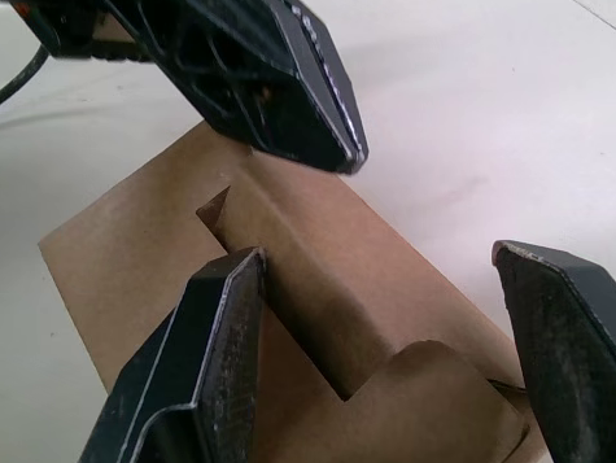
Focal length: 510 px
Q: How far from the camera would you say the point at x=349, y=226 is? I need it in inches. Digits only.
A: 4.3
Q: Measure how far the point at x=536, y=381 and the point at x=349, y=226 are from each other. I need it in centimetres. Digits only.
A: 4.8
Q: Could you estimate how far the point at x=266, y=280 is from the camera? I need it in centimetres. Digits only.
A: 10.7
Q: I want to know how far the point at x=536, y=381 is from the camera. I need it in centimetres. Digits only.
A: 8.4
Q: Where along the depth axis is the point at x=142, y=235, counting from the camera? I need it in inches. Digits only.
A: 4.7
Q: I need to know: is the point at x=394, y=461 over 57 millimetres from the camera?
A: Yes.
